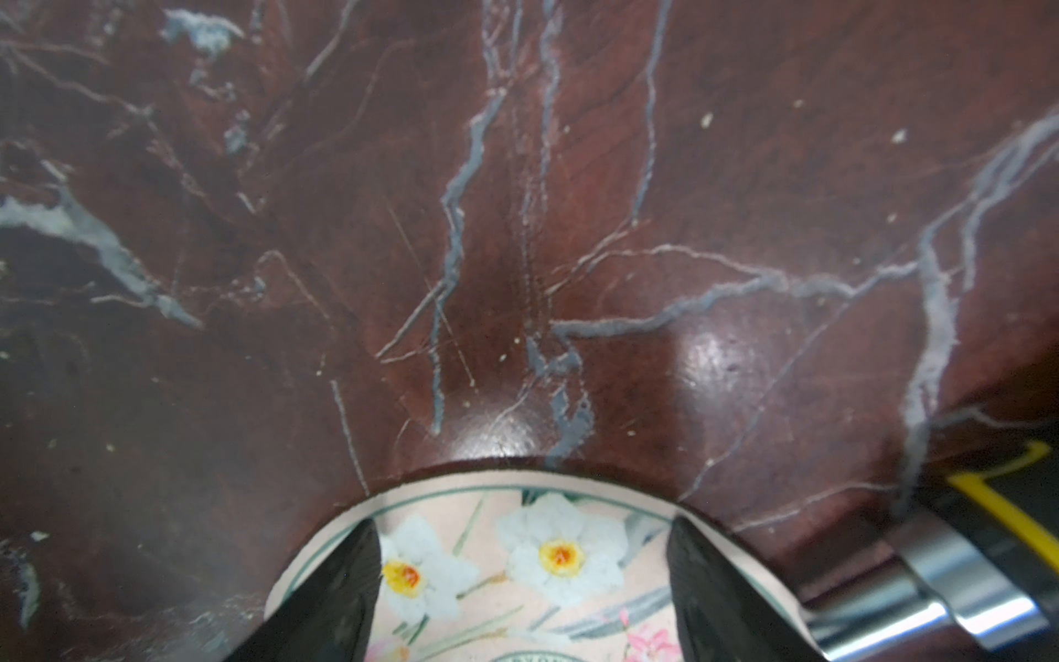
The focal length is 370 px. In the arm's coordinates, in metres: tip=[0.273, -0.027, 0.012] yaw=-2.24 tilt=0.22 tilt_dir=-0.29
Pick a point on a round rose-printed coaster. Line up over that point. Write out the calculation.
Round rose-printed coaster: at (527, 571)
Where the gripper would land: (523, 527)
Gap right in the image ≈ 0.001 m
Gap up in the image ≈ -0.014 m
Image right, in the arm's axes = (cos(yaw), sin(yaw)) = (cos(-2.24), sin(-2.24)) = (-0.620, -0.784)
Image up, in the arm's axes = (-sin(yaw), cos(yaw)) = (0.784, -0.620)
Move = gap right · image right + gap up · image up = 0.001 · (-0.620, -0.784) + (-0.014) · (0.784, -0.620) = (-0.012, 0.008) m
New position = tip + move = (0.273, -0.027) + (-0.012, 0.008) = (0.261, -0.019) m
Length of the move = √((-0.012)² + 0.008²) = 0.014 m
Lined up before moving (within 0.02 m)? 0.014 < 0.02, so yes
